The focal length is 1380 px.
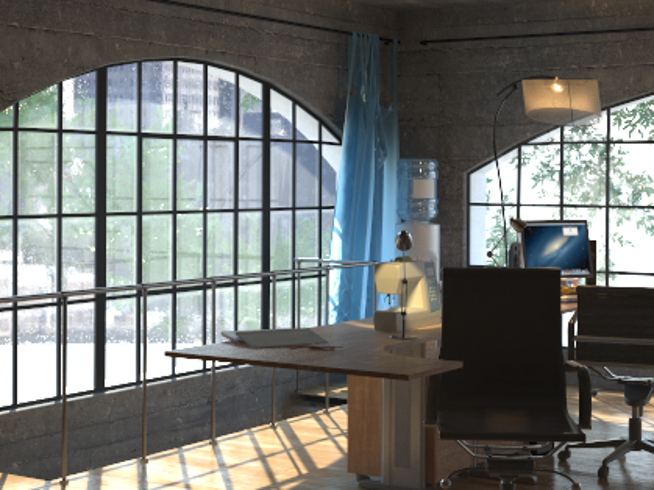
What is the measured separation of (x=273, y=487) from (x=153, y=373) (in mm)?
23026

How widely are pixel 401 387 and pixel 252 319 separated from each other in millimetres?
32889

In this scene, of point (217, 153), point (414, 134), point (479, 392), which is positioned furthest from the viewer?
point (217, 153)

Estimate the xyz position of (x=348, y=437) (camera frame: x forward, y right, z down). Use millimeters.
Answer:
(6089, 93, 841)

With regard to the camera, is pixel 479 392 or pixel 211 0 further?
pixel 211 0

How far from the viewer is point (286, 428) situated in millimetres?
7417

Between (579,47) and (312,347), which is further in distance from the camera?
(579,47)

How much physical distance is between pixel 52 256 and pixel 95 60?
3186cm

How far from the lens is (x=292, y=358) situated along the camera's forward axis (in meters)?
4.66

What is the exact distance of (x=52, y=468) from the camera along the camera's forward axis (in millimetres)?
6844

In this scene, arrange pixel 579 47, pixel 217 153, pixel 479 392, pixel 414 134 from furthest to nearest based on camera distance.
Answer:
pixel 217 153
pixel 414 134
pixel 579 47
pixel 479 392

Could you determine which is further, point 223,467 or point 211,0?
point 211,0

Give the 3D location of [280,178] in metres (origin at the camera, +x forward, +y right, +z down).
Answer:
(40.15, -1.37, -1.94)

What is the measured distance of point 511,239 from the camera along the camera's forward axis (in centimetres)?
3581

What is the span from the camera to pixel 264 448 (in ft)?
22.5

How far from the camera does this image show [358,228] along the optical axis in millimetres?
8919

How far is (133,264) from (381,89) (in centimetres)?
2718

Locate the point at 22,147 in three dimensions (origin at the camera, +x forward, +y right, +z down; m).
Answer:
(33.13, -7.40, -2.37)

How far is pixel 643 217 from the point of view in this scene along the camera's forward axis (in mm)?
32328

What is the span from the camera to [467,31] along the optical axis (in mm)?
9417

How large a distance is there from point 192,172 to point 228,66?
31.8m

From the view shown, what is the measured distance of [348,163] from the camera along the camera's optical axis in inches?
354

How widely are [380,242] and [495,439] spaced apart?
4.49m
